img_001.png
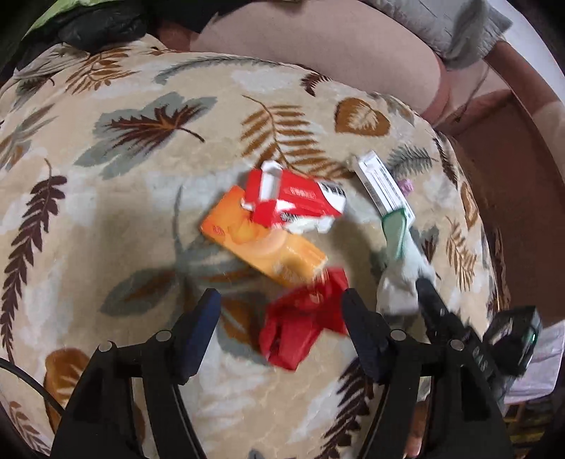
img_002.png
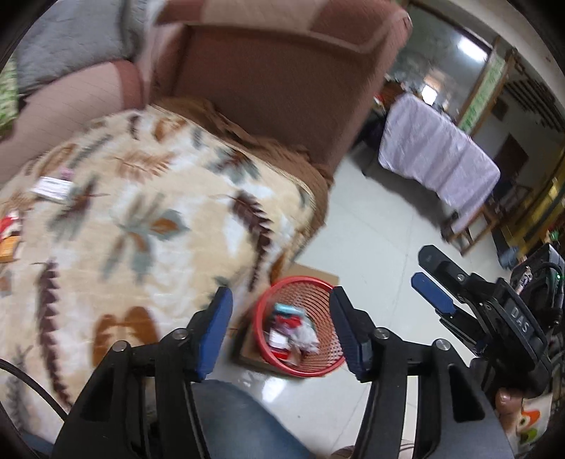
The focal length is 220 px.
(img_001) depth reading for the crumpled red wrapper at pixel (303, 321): 5.4 inches
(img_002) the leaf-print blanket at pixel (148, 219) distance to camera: 11.9 inches
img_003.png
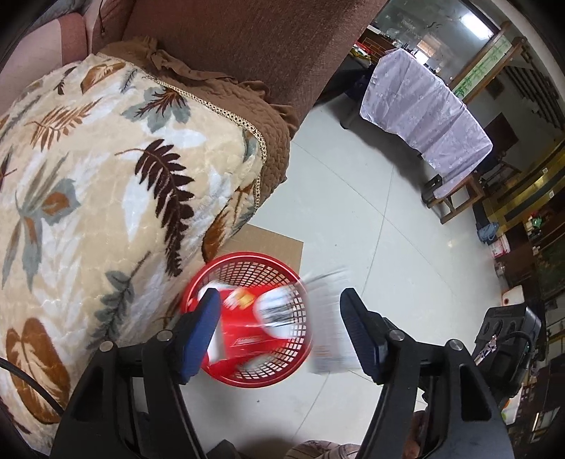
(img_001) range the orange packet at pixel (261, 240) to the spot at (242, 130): 5.3 inches
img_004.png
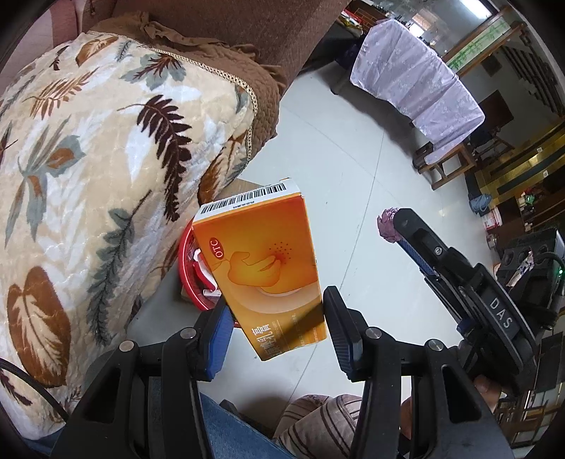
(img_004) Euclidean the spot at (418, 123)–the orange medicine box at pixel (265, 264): 64.5 inches
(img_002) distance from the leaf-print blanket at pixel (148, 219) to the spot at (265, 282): 10.2 inches
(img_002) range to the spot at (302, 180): 19.1 inches
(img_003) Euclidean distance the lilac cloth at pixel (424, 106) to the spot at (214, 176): 55.8 inches
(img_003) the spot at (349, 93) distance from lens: 63.5 inches
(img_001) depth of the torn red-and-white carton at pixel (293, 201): 6.7 inches
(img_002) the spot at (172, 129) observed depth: 19.6 inches
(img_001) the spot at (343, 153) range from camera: 10.5 inches
